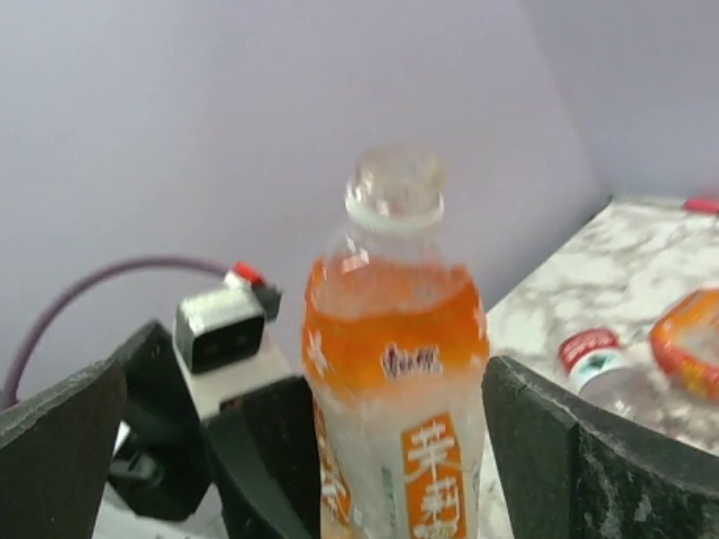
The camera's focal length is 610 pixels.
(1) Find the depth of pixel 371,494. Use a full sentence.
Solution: Pixel 371,494 is at a depth of 0.230 metres.
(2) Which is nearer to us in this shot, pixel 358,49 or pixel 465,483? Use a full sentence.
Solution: Of pixel 358,49 and pixel 465,483, the camera is closer to pixel 465,483.
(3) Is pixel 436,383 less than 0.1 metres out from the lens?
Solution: No.
